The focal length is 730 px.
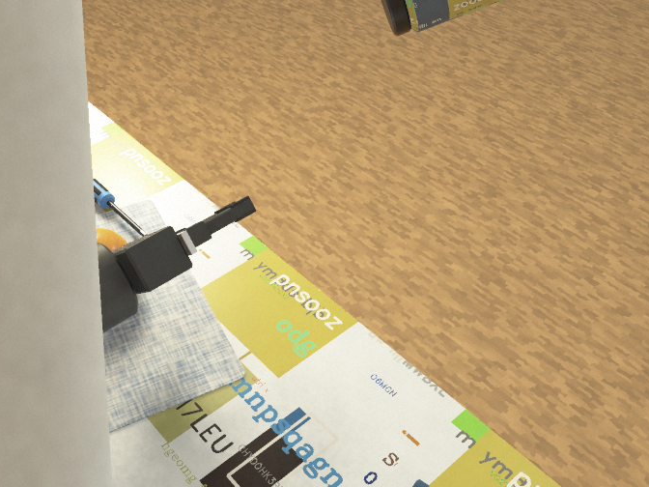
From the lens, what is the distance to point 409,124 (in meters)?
2.318

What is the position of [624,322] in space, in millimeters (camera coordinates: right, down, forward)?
(695, 183, 1728)

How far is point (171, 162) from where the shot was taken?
85.55 inches

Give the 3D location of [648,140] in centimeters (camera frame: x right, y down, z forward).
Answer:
(97.7, -31.1, 225.2)

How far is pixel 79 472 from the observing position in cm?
33.6

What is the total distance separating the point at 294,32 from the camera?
276.2 cm

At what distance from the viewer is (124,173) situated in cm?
90.3

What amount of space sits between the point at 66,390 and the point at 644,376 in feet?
5.096

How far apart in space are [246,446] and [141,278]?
6.87 inches

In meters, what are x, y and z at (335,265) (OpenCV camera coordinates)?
(0.028, 0.055, 1.861)

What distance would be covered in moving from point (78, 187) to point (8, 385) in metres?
0.087

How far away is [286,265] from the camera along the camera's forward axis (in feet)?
2.582

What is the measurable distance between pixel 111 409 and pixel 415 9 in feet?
1.428

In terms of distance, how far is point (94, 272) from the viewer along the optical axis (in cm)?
30.2

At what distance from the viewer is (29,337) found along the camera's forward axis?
0.918 ft

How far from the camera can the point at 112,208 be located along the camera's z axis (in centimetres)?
83.5
